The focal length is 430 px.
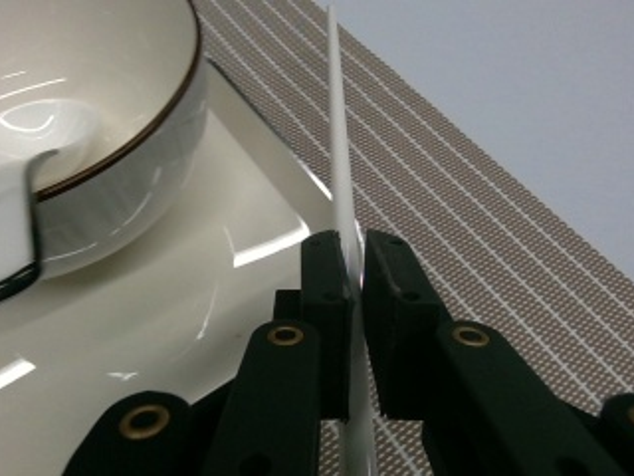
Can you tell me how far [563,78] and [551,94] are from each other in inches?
0.67

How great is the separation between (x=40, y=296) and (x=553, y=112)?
0.796 feet

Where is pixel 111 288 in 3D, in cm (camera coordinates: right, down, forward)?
(-7.1, 1.7, 14.7)

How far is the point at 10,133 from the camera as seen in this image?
152 mm

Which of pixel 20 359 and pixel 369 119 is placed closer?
pixel 20 359

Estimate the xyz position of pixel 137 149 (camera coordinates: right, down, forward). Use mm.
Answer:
(-41, -20, 98)

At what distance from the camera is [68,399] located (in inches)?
5.04

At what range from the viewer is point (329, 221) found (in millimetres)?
158

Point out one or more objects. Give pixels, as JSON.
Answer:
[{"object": "chopstick", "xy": [339, 169]}]

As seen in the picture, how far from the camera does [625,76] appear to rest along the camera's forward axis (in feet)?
0.786

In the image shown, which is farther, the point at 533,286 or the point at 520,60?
the point at 520,60

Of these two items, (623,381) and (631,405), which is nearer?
(631,405)

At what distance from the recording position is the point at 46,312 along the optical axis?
0.141 m

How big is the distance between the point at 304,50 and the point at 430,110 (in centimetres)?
7.4

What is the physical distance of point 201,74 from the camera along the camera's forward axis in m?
0.117

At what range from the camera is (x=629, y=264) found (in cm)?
17.5

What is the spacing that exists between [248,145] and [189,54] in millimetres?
60

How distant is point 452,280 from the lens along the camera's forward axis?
6.40 inches
